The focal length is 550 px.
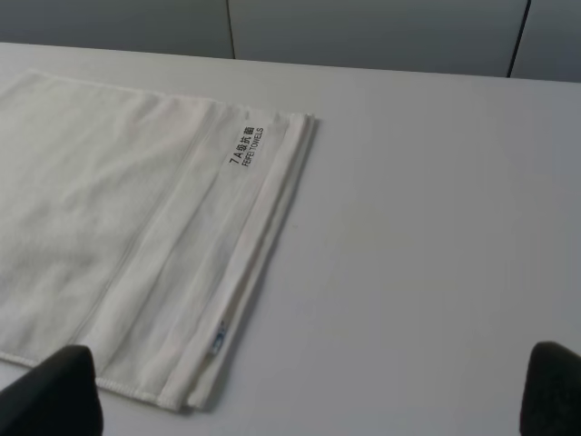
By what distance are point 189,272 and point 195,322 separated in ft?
0.160

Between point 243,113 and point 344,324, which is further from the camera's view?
point 243,113

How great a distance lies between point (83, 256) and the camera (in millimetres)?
473

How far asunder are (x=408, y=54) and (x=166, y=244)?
48.8 centimetres

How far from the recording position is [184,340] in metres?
0.414

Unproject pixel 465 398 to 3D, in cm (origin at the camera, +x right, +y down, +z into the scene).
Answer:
(12.1, 12.1, 37.9)

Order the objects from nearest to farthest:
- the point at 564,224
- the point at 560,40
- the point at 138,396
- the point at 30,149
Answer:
the point at 138,396, the point at 564,224, the point at 30,149, the point at 560,40

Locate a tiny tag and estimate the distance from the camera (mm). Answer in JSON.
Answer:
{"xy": [216, 341], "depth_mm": 413}

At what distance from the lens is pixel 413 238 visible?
47.6cm

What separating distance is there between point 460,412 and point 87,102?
0.503m

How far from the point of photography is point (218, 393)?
38.8 centimetres

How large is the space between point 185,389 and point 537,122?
439 mm

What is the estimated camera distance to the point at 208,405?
383 mm

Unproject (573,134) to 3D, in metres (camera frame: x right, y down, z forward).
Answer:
(0.287, -0.088, 0.558)

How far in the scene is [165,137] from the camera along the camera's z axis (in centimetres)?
57.8

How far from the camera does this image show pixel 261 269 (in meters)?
0.459

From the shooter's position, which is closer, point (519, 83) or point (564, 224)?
point (564, 224)

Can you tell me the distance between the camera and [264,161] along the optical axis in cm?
54.8
